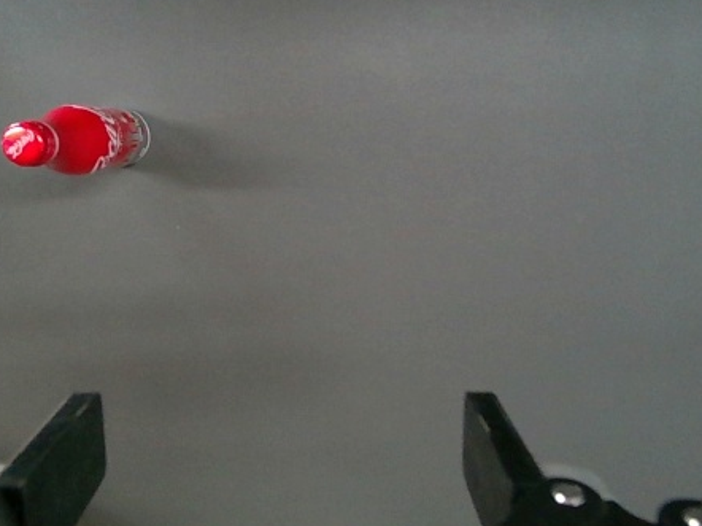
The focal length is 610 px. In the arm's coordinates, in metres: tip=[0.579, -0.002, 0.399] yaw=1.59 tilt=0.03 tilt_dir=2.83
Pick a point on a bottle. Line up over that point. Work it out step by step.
Bottle: pixel (77, 140)
Spot straight below the gripper: (302, 209)
Offset right in the image ≈ -0.152 m
Offset up in the image ≈ 0.066 m
Image right, in the arm's axes = (cos(yaw), sin(yaw)) = (cos(1.59), sin(1.59)) = (-0.019, 1.000)
Image up, in the arm's axes = (-sin(yaw), cos(yaw)) = (-1.000, -0.019)
Move = offset right * image right + offset up * image up = -0.152 * (-0.019, 1.000) + 0.066 * (-1.000, -0.019) = (-0.063, -0.153) m
Target = tip + move = (0.579, -0.002) + (-0.063, -0.153) = (0.516, -0.155) m
Length of the move = sqrt((-0.063)^2 + (-0.153)^2) = 0.165 m
Lined up already (within 0.02 m)? 0.165 >= 0.02, so no
